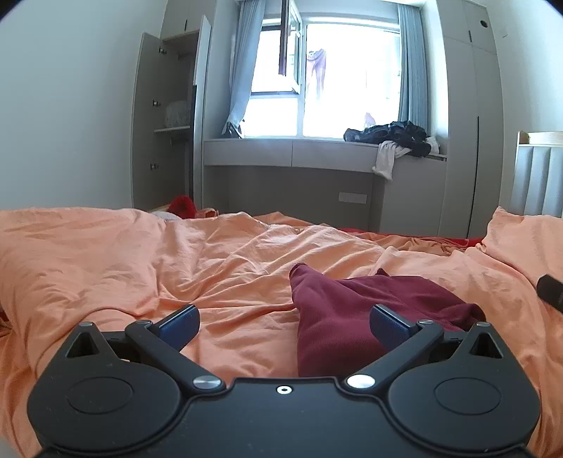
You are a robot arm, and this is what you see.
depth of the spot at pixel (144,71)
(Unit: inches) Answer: 62.3 in
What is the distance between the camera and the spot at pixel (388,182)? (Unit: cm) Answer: 170.9 cm
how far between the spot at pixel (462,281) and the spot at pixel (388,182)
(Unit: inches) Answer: 56.5 in
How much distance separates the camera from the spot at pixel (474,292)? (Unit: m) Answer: 0.385 m
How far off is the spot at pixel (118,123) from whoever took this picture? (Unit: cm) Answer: 151.7 cm
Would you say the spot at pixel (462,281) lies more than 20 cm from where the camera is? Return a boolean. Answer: true
